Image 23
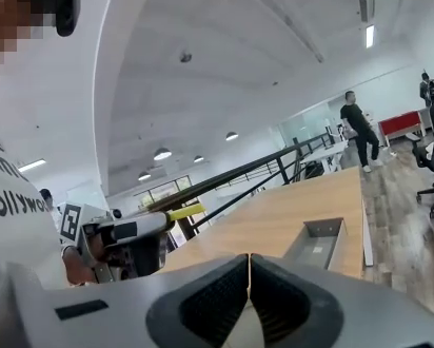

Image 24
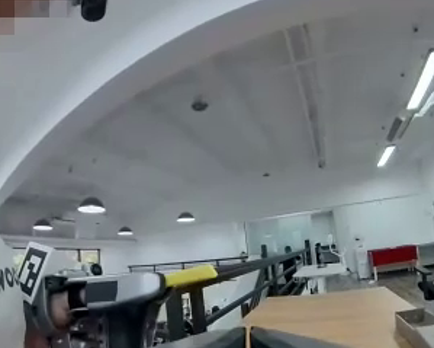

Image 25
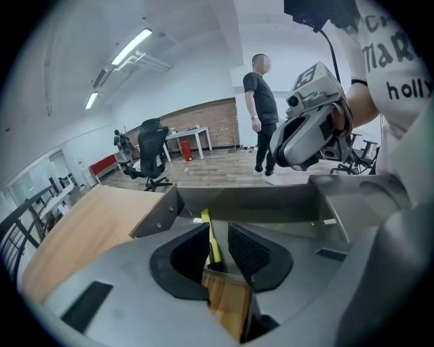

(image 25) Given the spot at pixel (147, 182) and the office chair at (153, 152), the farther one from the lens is the spot at pixel (147, 182).
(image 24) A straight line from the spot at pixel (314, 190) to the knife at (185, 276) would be 613 cm long.
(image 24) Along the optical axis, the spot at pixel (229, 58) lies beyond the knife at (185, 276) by 275 cm.
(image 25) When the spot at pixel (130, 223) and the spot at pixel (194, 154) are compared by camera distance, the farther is the spot at pixel (194, 154).
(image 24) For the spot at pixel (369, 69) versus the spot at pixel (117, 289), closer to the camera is the spot at pixel (117, 289).
